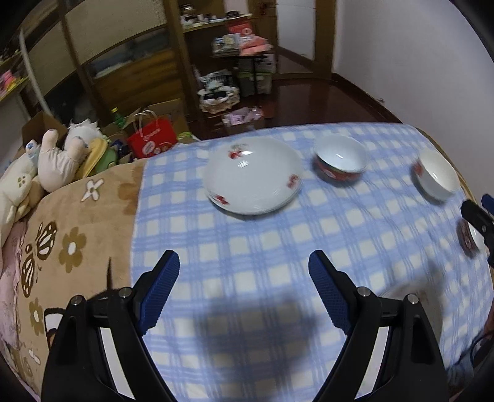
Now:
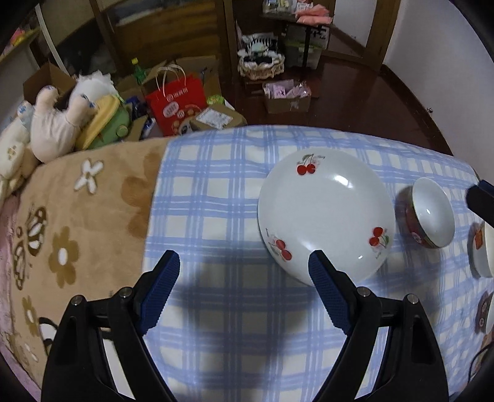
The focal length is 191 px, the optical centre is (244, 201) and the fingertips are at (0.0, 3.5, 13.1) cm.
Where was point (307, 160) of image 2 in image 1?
[235, 148]
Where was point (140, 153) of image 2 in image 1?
[129, 168]
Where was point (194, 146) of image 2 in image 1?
[164, 157]
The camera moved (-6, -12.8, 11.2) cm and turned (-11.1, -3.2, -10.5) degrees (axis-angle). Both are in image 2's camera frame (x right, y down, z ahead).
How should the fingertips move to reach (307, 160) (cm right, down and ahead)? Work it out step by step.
Same point in image 1: (235, 148)
Lens distortion: small
Without the rotation = (235, 148) rotated by (11.1, 3.2, 10.5) degrees = (260, 106)
Parallax in y = 106 - 160 = -54 px
Pixels from centre = 106 - 201 = -95 px
Depth = (focal length * move down - pixels from centre * move ahead) / parallax = (191 * (-12.8) - (-95) * 11.2) / (-54) = (-2444.8 - (-1064)) / (-54) = -1380.8 / (-54) = 25.6 cm
Right of the camera ~ 8.8 cm
Down from the camera ~ -5.9 cm
Offset = (right, down, depth) - fingertips = (8.8, -5.9, 25.6) - (0.0, 3.5, 13.1) = (8.8, -9.4, 12.5) cm
Between the fingers? no
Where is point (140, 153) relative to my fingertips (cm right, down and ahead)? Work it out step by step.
Same point in image 1: (129, 168)
Lens distortion: too large to triangulate
Depth by eye ~ 28.9 cm
Right of the camera ~ -18.1 cm
Down from the camera ~ -8.3 cm
Offset = (right, down, depth) - fingertips = (-18.1, -8.3, 28.9) - (0.0, 3.5, 13.1) = (-18.1, -11.8, 15.8) cm
Between the fingers? no
